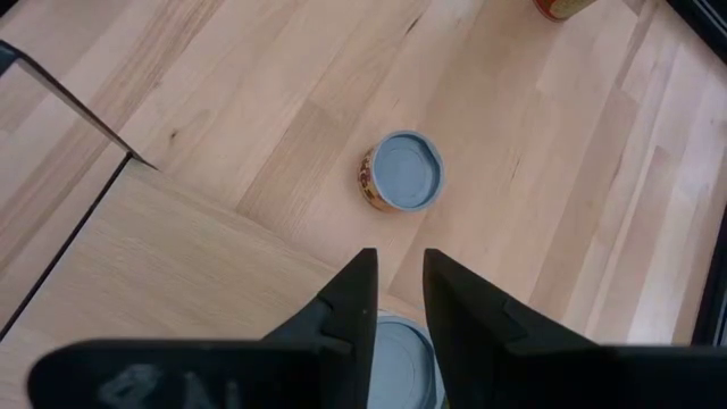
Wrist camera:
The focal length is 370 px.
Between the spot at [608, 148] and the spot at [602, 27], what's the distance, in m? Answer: 0.148 m
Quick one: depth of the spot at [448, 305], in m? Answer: 0.077 m
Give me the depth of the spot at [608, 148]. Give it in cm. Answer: 42.1 cm
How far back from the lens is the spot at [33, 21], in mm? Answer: 245 mm
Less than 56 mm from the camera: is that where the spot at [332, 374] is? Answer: Yes
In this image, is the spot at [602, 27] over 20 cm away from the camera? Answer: Yes
